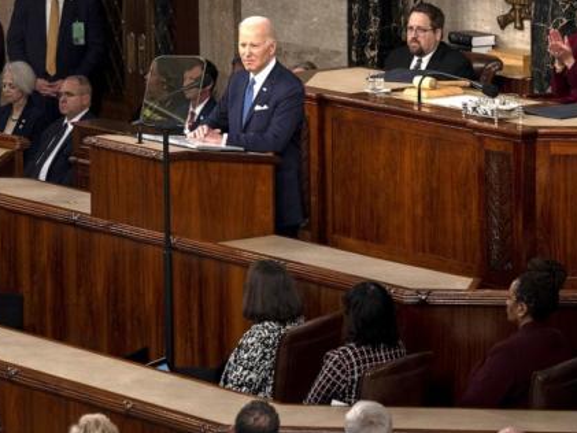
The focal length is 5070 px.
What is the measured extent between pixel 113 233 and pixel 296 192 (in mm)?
816

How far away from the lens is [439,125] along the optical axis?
69.0 feet

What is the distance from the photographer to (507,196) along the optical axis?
20.6 metres

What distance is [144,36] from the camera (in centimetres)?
3271

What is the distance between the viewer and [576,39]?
25099 millimetres

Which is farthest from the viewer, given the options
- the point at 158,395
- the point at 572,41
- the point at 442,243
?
the point at 572,41

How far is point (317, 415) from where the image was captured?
16.8 meters

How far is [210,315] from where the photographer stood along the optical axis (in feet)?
69.3

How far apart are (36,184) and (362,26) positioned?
4266mm

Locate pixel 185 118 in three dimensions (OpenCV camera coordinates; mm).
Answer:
(-411, -392, 20277)

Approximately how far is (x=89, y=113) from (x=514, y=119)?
6.72 m

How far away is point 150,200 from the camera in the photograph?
21541 mm

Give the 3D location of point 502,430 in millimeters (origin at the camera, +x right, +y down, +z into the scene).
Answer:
(638, 640, 15143)

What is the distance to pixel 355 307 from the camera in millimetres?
18130

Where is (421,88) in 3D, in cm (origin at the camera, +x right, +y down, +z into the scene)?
(57, -55, 2157)

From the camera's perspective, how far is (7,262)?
76.4ft

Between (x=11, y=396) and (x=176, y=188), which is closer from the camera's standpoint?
(x=11, y=396)

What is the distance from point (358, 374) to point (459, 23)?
1163 cm

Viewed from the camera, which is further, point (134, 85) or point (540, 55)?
point (134, 85)

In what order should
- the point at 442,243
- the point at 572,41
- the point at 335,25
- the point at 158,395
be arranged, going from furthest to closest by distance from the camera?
1. the point at 335,25
2. the point at 572,41
3. the point at 442,243
4. the point at 158,395

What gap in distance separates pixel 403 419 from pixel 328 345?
237 cm

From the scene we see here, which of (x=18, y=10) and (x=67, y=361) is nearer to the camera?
(x=67, y=361)

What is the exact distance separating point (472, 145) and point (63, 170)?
17.6ft
